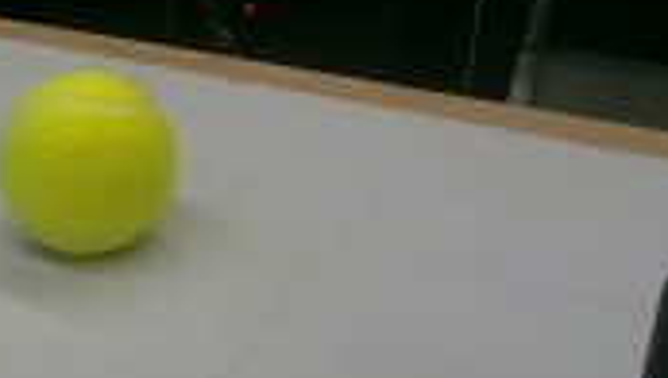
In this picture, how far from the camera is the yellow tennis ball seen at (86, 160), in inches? 10.6
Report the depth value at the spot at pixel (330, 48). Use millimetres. 1849
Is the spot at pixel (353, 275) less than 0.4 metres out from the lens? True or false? True
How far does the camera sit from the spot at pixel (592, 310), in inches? 12.2
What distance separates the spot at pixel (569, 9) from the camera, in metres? 1.631
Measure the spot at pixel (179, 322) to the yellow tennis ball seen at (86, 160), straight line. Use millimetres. 62
